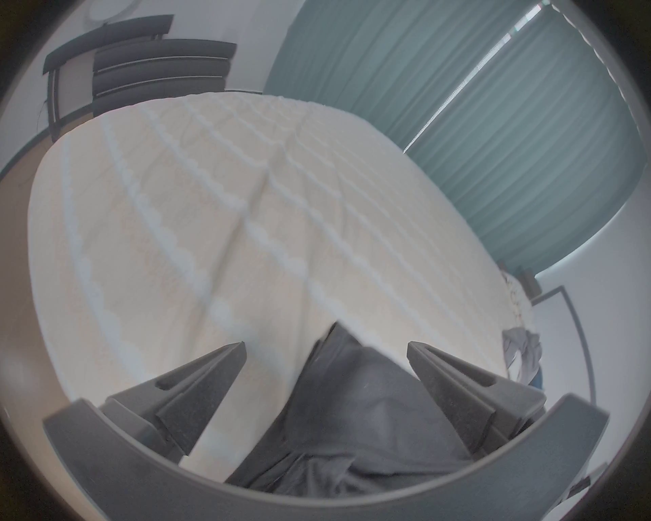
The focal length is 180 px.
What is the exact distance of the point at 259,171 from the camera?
21.8cm

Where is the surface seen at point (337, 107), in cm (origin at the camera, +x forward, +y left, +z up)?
(126.6, -12.0, 137.6)

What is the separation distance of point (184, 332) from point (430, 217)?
0.614 meters

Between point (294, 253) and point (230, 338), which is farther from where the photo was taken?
point (294, 253)

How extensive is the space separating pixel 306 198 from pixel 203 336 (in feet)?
0.666

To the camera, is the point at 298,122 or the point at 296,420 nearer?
the point at 296,420

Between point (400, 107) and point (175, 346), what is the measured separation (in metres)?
1.723

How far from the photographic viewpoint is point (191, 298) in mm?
114

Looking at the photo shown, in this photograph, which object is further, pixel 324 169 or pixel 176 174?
pixel 324 169

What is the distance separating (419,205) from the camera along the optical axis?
50.1 centimetres

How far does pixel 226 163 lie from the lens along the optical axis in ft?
0.648

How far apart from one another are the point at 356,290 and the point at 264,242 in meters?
0.115

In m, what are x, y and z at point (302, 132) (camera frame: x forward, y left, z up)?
(0.353, 0.052, 0.299)

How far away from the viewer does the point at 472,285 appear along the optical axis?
1.434ft

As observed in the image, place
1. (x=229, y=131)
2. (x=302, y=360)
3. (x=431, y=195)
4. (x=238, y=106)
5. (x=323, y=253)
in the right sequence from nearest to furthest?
(x=302, y=360), (x=323, y=253), (x=229, y=131), (x=238, y=106), (x=431, y=195)

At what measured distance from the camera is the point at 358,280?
0.211m

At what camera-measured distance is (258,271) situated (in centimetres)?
15.4

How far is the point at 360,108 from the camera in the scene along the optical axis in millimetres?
1185

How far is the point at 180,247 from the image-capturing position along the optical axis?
0.410ft

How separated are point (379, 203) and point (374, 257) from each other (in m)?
0.156

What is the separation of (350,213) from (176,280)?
241 mm

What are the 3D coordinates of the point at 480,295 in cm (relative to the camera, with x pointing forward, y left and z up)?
(45.1, -51.0, -11.3)

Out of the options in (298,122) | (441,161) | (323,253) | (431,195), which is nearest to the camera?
(323,253)
